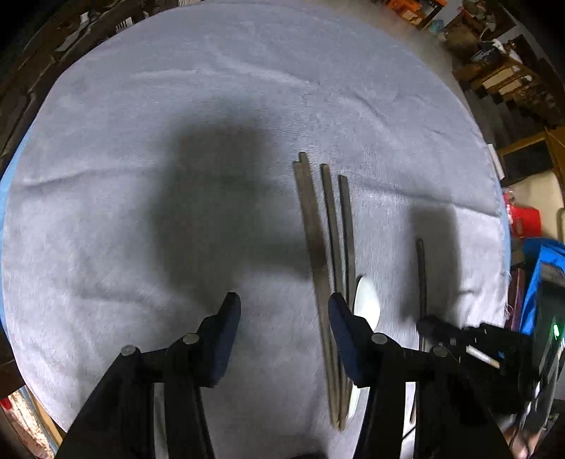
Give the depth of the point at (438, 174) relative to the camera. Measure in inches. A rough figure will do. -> Maybe 8 in.
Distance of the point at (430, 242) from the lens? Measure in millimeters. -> 194 mm or so.
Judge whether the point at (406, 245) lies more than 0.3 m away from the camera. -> No.
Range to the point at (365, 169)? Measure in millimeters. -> Maybe 181 mm.
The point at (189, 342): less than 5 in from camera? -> Yes.
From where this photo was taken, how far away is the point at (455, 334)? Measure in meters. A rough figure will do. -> I'd estimate 0.14 m.
